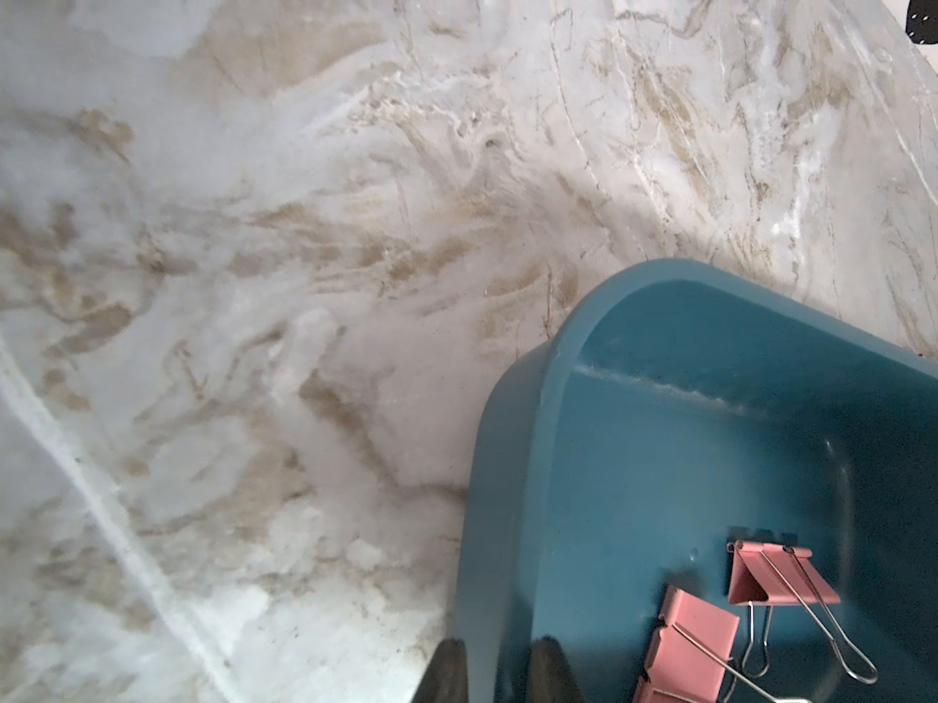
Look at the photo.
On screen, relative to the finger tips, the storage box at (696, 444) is higher.
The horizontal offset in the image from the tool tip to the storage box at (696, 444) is 8.8 cm to the right.
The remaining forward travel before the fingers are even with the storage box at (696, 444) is 10.8 cm.
